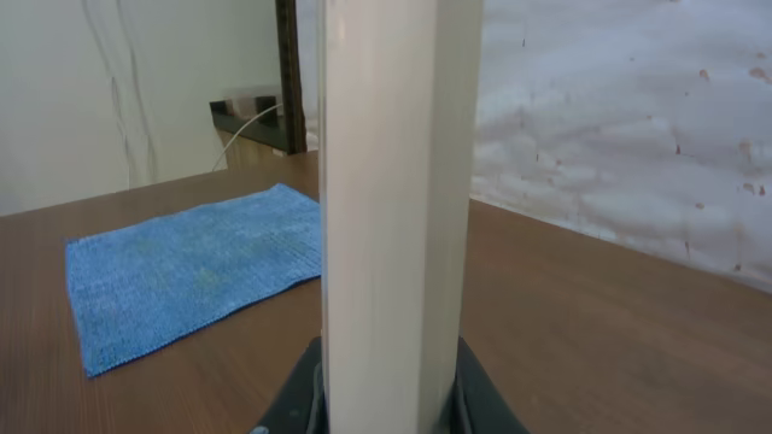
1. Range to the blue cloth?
The blue cloth appears at a camera distance of 39.6 cm.
